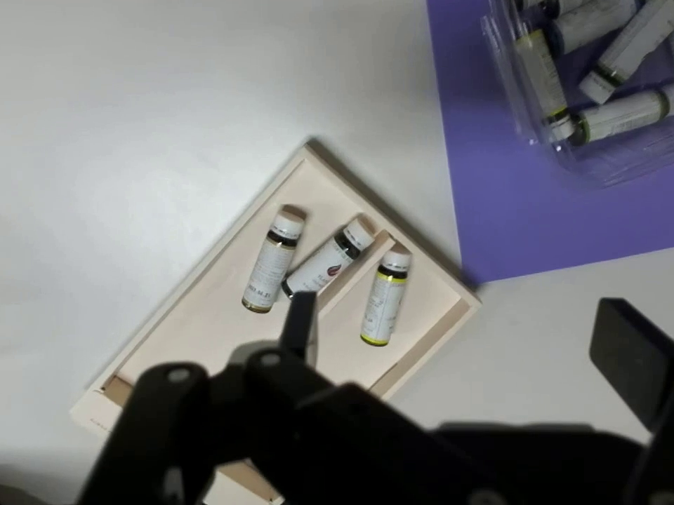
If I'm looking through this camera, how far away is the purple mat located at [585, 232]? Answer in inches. 15.6 inches
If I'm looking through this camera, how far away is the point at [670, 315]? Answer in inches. 16.5 inches
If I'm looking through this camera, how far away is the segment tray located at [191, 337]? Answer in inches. 16.5 inches
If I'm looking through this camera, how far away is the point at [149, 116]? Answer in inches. 14.4 inches
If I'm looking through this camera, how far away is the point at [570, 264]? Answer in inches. 15.9 inches
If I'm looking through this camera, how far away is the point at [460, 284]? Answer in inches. 15.1 inches
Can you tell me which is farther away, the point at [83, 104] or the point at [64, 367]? the point at [64, 367]
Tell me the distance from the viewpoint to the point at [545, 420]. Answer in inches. 17.7 inches
